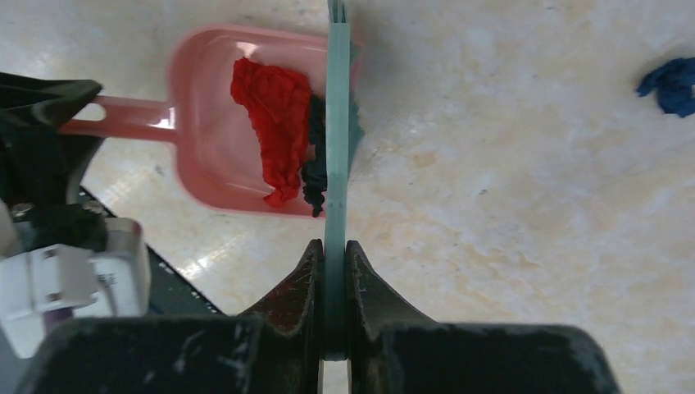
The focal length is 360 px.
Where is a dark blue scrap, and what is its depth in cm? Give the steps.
Position in the image: (674, 84)
Edge pixels: (665, 63), (665, 112)
Apparent span = 112 − 63 = 49 px
Actual span ≈ 3.3 cm
Distance from the camera = focal length × actual span / apparent span = 360 × 3.3 / 49 = 24.2 cm
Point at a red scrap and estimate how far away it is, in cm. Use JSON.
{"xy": [274, 123], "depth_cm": 25.6}
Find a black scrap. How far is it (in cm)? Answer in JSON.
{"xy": [314, 164], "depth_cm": 27.1}
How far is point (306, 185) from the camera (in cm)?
28.5
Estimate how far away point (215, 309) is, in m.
0.394
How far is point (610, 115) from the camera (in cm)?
25.0
